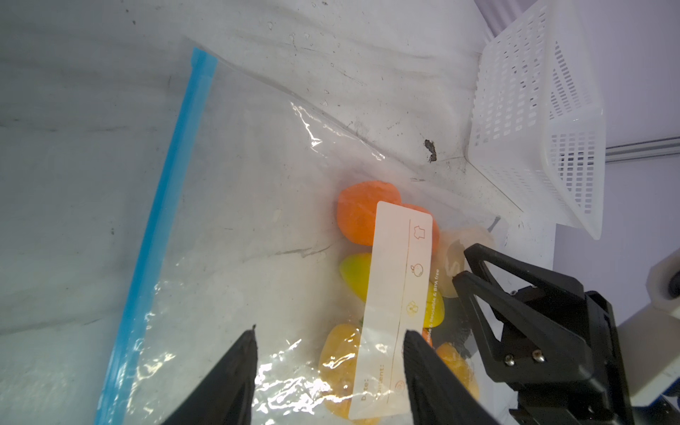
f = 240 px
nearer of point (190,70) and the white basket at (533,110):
Point (190,70).
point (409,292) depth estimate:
0.180 metres.
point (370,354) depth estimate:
0.166 metres.
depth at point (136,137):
0.144 metres.
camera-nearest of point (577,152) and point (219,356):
Point (219,356).
